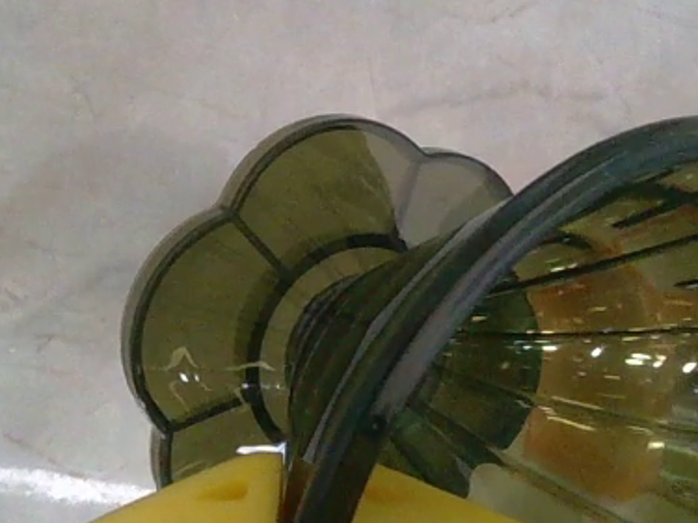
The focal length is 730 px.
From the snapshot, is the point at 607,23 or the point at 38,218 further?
the point at 607,23

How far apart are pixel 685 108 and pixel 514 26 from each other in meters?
0.10

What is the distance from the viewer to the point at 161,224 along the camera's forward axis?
0.21m

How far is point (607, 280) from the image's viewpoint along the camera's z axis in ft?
0.46

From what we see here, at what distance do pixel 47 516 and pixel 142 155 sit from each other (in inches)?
4.19

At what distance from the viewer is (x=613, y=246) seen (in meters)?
0.13

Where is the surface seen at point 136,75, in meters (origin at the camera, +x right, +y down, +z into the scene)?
(-0.060, -0.053, 0.200)

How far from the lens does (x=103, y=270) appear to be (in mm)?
204

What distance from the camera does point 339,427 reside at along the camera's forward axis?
68 millimetres

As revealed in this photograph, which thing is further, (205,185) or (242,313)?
(205,185)

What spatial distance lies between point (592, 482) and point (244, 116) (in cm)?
13.7

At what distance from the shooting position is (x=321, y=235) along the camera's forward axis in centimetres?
13.9

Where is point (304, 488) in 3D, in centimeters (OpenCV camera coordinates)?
(-0.4, 2.1, 6.8)

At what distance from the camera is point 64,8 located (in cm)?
18.8

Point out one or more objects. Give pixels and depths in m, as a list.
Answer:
- dark green dripper [585, 384]: 0.148 m

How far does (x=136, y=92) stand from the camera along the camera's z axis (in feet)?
0.66

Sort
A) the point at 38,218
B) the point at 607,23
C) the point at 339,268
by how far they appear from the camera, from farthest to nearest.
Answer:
the point at 607,23
the point at 38,218
the point at 339,268

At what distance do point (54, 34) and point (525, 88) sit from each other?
0.17 metres
